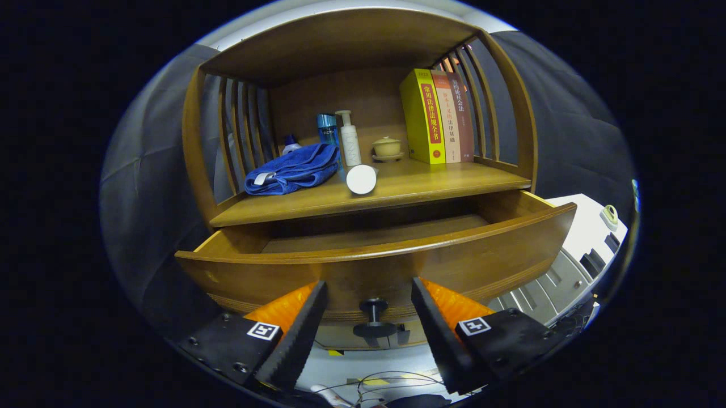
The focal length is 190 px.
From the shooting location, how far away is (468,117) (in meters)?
0.340

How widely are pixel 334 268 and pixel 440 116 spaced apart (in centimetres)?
41.0

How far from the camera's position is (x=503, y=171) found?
28.1 cm

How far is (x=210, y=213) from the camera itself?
0.245 m

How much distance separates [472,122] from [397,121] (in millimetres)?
234

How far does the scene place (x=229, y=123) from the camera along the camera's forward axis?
29.2 cm

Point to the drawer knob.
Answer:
(373, 318)

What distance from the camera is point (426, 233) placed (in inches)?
13.72

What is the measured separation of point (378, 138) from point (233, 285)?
1.780ft

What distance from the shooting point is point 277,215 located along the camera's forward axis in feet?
0.788

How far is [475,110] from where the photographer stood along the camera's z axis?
1.008 feet

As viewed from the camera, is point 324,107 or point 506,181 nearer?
point 506,181

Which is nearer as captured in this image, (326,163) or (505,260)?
(505,260)

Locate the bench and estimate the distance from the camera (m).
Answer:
(431, 184), 0.258 m

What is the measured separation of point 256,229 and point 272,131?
1.228ft

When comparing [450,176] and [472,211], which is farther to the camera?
[472,211]

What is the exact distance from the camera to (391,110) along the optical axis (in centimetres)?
48.6

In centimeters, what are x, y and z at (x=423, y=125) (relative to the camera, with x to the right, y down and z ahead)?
(12.7, -22.7, 37.0)

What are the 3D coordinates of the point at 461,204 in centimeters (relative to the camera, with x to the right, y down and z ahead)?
(22.7, -2.0, 41.5)
